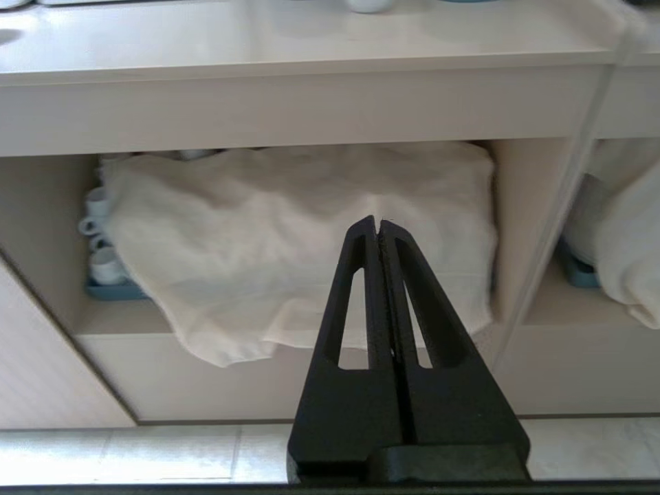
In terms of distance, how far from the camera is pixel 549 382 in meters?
0.935

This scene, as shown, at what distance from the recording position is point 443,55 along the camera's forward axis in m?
0.464

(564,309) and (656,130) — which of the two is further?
(564,309)

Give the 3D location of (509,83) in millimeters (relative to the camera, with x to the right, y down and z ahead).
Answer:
(195, -178, 481)

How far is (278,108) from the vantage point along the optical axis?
19.97 inches

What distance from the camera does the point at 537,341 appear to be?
2.721 feet

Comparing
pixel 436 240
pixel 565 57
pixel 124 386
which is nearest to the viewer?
pixel 565 57

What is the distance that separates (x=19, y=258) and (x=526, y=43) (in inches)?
30.50

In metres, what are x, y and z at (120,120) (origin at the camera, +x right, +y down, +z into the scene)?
(-0.242, -0.147, 0.521)

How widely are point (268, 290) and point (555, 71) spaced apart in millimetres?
570

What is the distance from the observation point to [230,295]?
83.4cm

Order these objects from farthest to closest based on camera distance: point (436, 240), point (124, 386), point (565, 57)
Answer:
point (124, 386) > point (436, 240) > point (565, 57)

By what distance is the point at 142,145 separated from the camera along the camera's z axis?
0.547m

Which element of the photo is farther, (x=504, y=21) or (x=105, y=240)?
(x=105, y=240)

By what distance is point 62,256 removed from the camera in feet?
2.660

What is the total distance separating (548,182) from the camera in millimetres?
602

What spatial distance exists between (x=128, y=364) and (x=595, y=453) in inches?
41.18

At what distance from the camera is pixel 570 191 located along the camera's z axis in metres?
0.587

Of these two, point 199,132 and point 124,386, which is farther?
point 124,386

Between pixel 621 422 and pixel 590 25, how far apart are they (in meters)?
0.958

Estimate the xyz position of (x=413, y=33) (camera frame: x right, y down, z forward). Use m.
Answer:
(0.097, -0.248, 0.515)

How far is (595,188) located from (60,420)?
48.99 inches

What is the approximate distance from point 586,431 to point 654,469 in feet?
0.467
